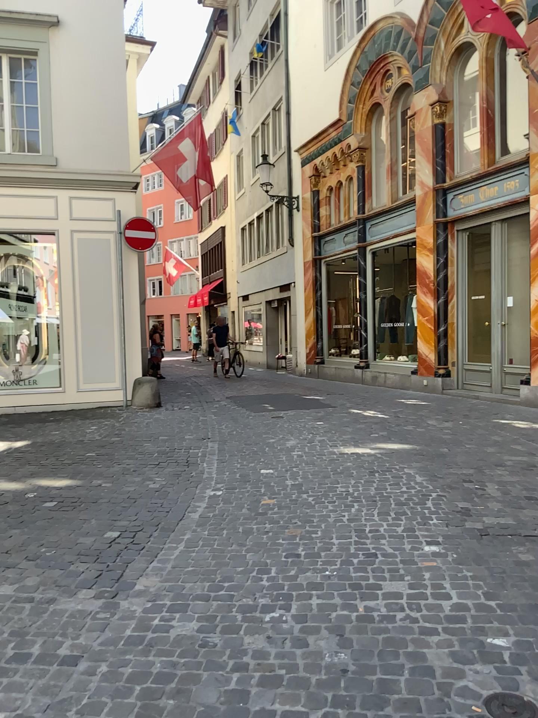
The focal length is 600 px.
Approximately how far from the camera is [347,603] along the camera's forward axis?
2793 mm

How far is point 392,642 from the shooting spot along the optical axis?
2447 millimetres

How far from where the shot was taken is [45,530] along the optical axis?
3953 mm

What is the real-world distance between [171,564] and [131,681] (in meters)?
1.12

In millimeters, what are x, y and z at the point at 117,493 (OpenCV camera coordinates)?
(-1206, 1081, 4719)

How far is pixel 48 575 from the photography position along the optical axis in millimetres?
3256

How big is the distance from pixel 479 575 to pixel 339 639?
3.18ft

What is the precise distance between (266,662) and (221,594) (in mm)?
648

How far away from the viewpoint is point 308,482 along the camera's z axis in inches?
192

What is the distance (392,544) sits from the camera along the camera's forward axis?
11.5 feet

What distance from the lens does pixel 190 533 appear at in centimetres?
389

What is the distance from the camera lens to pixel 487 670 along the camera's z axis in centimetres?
225

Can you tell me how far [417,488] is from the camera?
459 cm

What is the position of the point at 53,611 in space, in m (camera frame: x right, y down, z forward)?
(-1.03, 1.21, 2.83)

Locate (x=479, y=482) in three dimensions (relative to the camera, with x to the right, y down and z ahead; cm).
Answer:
(164, 98, 467)
